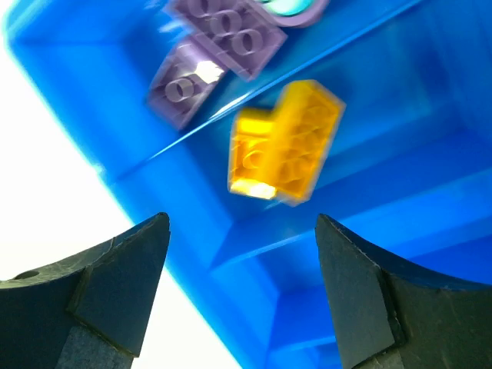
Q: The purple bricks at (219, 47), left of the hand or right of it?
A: Left.
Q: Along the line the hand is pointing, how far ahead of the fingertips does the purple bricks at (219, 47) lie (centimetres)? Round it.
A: 10 cm.
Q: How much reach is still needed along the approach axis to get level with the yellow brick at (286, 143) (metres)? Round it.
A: 0.05 m.
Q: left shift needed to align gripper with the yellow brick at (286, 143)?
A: No.
